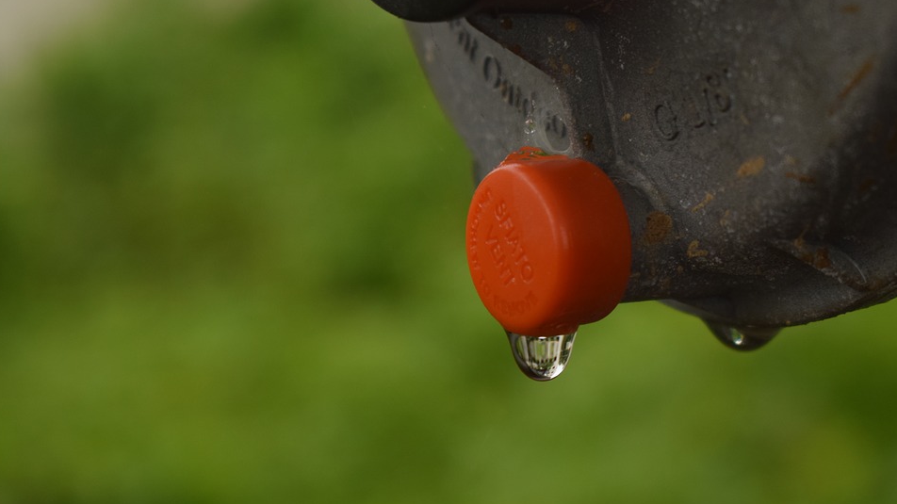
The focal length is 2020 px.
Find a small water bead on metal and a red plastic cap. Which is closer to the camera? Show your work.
Small water bead on metal: pixel (741, 336), depth ~ 23.2 cm
Red plastic cap: pixel (549, 243), depth ~ 20.0 cm
Compare the depths: 20.0 < 23.2
Closer to the camera: red plastic cap
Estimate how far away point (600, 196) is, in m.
0.20
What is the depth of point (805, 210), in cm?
19.4
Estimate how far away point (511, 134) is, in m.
0.23
